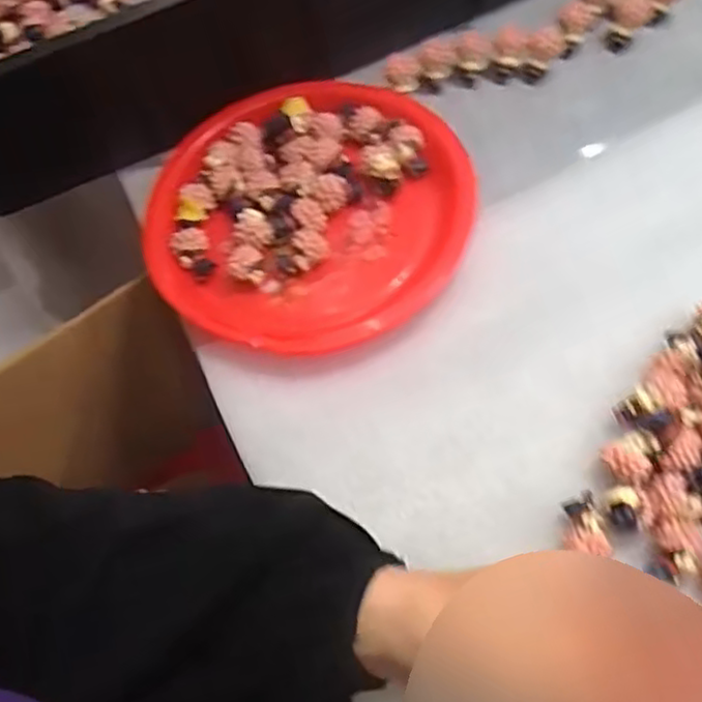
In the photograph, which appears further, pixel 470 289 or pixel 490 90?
pixel 490 90

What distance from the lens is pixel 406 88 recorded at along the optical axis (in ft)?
1.45

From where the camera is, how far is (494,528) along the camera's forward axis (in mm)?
328

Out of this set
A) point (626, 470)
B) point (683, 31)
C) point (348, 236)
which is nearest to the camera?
point (626, 470)

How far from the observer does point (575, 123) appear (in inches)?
17.48

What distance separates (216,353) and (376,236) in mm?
109

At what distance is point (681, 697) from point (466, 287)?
21.3 centimetres

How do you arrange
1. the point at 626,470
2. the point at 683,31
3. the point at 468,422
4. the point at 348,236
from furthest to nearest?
1. the point at 683,31
2. the point at 348,236
3. the point at 468,422
4. the point at 626,470

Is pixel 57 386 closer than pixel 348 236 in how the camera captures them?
No

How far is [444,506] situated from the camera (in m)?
0.34

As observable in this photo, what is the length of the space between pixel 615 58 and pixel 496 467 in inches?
11.16

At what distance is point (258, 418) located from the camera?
36.7cm

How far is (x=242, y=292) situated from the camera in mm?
397

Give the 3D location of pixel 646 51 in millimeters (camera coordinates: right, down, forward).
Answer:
(185, -187, 452)

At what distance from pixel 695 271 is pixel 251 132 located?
10.33 inches

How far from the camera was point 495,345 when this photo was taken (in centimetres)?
37.4

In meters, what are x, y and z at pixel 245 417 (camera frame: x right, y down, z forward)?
(-0.054, 0.034, 0.368)

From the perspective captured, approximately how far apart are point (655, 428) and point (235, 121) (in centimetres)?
29.3

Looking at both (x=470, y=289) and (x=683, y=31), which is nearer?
(x=470, y=289)

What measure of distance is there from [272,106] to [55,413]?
0.789ft

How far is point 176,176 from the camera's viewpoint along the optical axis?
1.382 ft

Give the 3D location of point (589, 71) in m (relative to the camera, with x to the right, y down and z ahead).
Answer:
(0.151, -0.177, 0.458)

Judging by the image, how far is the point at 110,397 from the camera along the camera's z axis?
0.47m
